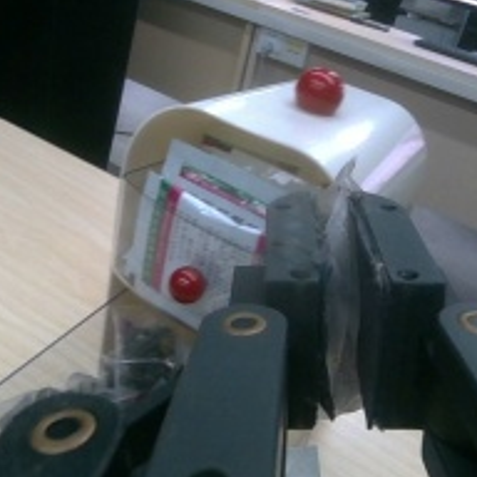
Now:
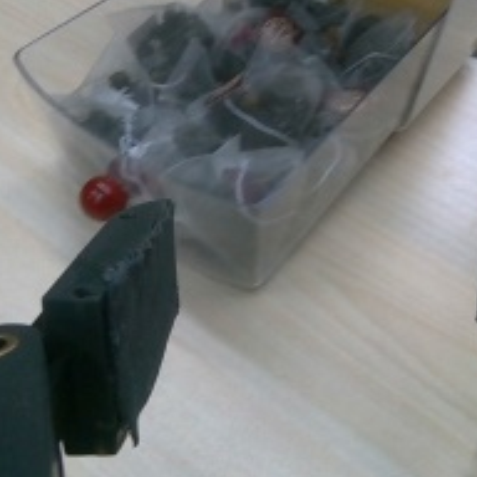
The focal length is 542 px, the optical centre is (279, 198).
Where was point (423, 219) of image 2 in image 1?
out of view
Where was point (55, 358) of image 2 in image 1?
on the gripper
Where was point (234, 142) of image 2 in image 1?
out of view
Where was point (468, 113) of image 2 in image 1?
[329, 443]
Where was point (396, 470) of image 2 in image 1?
out of view
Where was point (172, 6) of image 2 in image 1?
[44, 388]
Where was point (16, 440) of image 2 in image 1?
on the gripper
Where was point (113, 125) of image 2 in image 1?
out of view
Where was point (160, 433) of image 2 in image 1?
out of view
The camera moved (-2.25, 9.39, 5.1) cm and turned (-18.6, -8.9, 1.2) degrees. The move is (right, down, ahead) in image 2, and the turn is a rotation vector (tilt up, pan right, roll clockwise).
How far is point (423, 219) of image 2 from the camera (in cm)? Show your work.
Same point in image 1: out of view, so can't triangulate
Depth by eye ≈ 26.2 cm
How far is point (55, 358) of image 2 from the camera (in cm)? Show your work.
Same point in image 1: it moves with the camera, so can't triangulate
Depth by eye ≈ 6.9 cm
